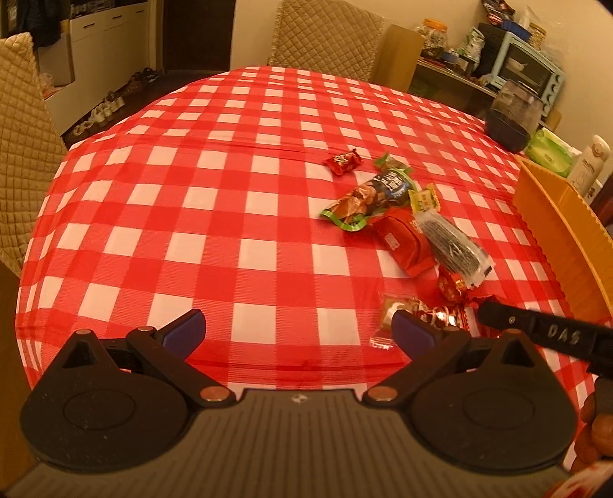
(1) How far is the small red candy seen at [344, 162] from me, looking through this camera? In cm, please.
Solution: 28.5
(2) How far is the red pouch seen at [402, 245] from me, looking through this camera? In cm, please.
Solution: 21.9
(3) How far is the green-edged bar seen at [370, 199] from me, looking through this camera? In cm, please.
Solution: 23.7
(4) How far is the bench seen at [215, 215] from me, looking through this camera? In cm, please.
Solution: 22.7
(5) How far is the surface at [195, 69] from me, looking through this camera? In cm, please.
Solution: 246.8
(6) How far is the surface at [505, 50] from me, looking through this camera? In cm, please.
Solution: 76.8
